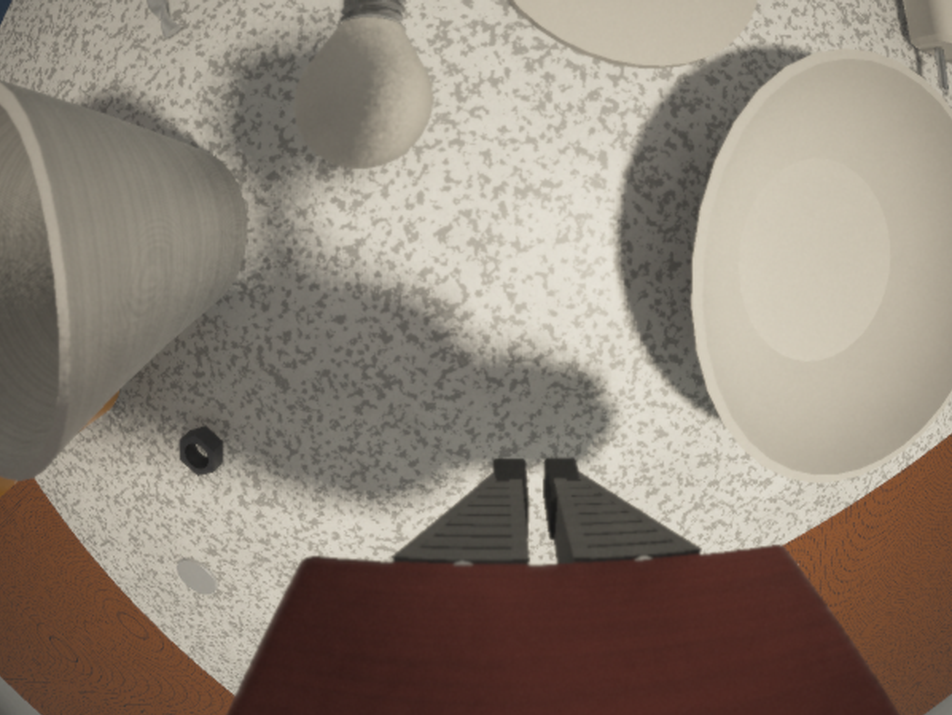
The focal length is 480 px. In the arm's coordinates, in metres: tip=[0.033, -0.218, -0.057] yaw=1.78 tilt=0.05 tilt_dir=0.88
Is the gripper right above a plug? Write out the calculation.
Plug: pixel (927, 46)
Where the gripper would land: (527, 440)
Offset right in the picture: about 0.158 m
Offset up in the picture: about 0.166 m
Picture right, in the arm's axes = (cos(yaw), sin(yaw)) = (cos(1.78), sin(1.78)) = (-0.208, 0.978)
Picture up, in the arm's axes = (-sin(yaw), cos(yaw)) = (-0.978, -0.208)
Move = offset right * picture right + offset up * picture up = 0.158 * (-0.208, 0.978) + 0.166 * (-0.978, -0.208) = (-0.195, 0.120) m
Goal = tip + move = (0.033, -0.218) + (-0.195, 0.120) = (-0.162, -0.098) m
Distance to move = sqrt((-0.195)^2 + 0.120^2) = 0.229 m
Lined up (within 0.02 m)? 0.229 >= 0.02, so no
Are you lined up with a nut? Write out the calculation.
Nut: pixel (196, 456)
Where the gripper would land: (527, 440)
Offset right in the picture: about -0.128 m
Offset up in the picture: about -0.008 m
Picture right, in the arm's axes = (cos(yaw), sin(yaw)) = (cos(1.78), sin(1.78)) = (-0.208, 0.978)
Picture up, in the arm's axes = (-sin(yaw), cos(yaw)) = (-0.978, -0.208)
Move = offset right * picture right + offset up * picture up = -0.128 * (-0.208, 0.978) + (-0.008) * (-0.978, -0.208) = (0.034, -0.124) m
Goal = tip + move = (0.033, -0.218) + (0.034, -0.124) = (0.067, -0.342) m
Distance to move = sqrt(0.034^2 + (-0.124)^2) = 0.129 m
Lined up (within 0.02 m)? 0.129 >= 0.02, so no
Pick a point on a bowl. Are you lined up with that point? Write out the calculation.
Bowl: pixel (841, 266)
Where the gripper would land: (527, 440)
Offset right in the picture: about 0.113 m
Offset up in the picture: about 0.067 m
Picture right, in the arm's axes = (cos(yaw), sin(yaw)) = (cos(1.78), sin(1.78)) = (-0.208, 0.978)
Picture up, in the arm's axes = (-sin(yaw), cos(yaw)) = (-0.978, -0.208)
Move = offset right * picture right + offset up * picture up = 0.113 * (-0.208, 0.978) + 0.067 * (-0.978, -0.208) = (-0.089, 0.097) m
Goal = tip + move = (0.033, -0.218) + (-0.089, 0.097) = (-0.056, -0.121) m
Distance to move = sqrt((-0.089)^2 + 0.097^2) = 0.132 m
Lined up (within 0.02 m)? 0.132 >= 0.02, so no
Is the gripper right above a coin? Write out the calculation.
Coin: pixel (196, 577)
Where the gripper would land: (527, 440)
Offset right in the picture: about -0.156 m
Offset up in the picture: about -0.077 m
Picture right, in the arm's axes = (cos(yaw), sin(yaw)) = (cos(1.78), sin(1.78)) = (-0.208, 0.978)
Picture up, in the arm's axes = (-sin(yaw), cos(yaw)) = (-0.978, -0.208)
Move = offset right * picture right + offset up * picture up = -0.156 * (-0.208, 0.978) + (-0.077) * (-0.978, -0.208) = (0.108, -0.137) m
Goal = tip + move = (0.033, -0.218) + (0.108, -0.137) = (0.141, -0.355) m
Distance to move = sqrt(0.108^2 + (-0.137)^2) = 0.174 m
Lined up (within 0.02 m)? 0.174 >= 0.02, so no
